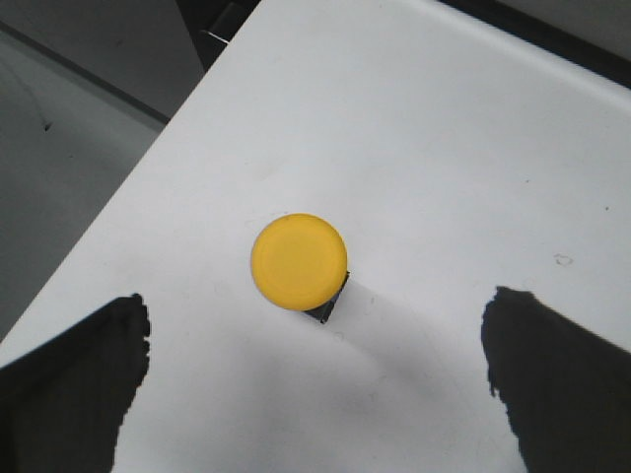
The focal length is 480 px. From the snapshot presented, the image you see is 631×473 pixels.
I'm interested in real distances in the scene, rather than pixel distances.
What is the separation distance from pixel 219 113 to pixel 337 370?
163mm

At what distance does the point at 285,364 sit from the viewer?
0.248 meters

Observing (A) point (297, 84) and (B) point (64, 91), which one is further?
(B) point (64, 91)

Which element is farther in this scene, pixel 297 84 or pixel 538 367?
pixel 297 84

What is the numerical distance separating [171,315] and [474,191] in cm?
17.9

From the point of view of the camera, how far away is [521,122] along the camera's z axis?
0.936ft

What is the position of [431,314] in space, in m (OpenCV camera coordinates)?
(0.060, 0.052, 0.252)

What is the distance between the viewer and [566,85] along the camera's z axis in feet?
0.959

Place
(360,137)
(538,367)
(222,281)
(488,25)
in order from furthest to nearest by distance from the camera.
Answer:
(488,25), (360,137), (222,281), (538,367)

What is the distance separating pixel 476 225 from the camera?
26.7 centimetres

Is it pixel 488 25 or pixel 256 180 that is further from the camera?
pixel 488 25

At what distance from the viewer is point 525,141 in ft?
0.924

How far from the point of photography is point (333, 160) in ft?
0.923

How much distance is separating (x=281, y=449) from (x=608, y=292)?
7.34 inches

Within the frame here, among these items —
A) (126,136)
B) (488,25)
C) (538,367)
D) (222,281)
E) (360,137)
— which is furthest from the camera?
(126,136)

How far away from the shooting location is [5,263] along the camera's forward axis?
103.0 cm

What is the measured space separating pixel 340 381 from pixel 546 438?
16.9 cm

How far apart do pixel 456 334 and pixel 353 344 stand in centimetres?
5.3

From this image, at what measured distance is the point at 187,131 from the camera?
0.949 ft

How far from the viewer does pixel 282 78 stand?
0.299 m

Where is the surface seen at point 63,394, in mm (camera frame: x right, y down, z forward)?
(-38, 27, 73)

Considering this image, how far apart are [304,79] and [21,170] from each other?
1037 millimetres

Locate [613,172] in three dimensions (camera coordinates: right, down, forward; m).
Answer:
(0.167, -0.023, 0.275)
